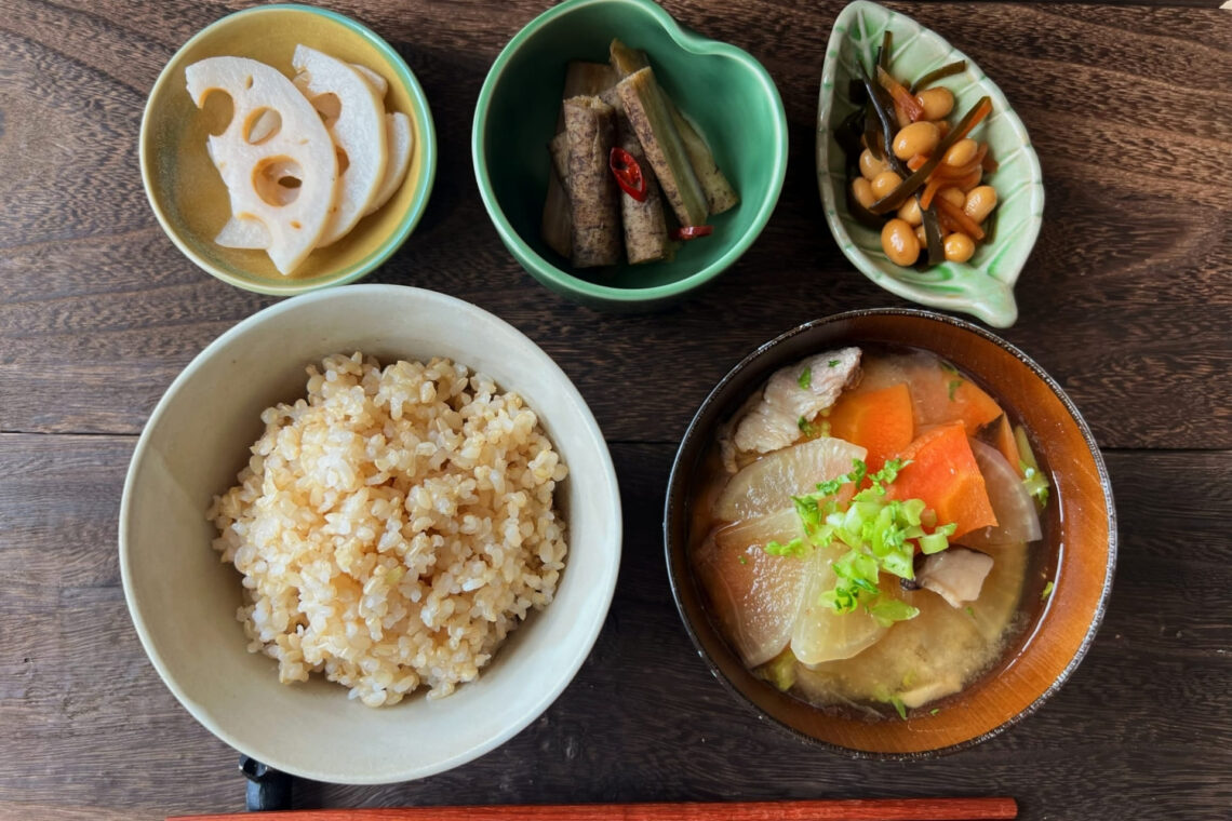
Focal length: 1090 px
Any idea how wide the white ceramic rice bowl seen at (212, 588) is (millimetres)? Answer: 126 mm
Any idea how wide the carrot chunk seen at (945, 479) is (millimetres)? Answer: 29 mm
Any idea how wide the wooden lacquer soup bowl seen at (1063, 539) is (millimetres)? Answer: 121 mm
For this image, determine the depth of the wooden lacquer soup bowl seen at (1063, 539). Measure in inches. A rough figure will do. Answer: 12 in
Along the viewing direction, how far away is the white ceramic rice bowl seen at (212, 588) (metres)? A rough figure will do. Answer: 0.29 m
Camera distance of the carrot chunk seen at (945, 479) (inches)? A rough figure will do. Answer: 12 in
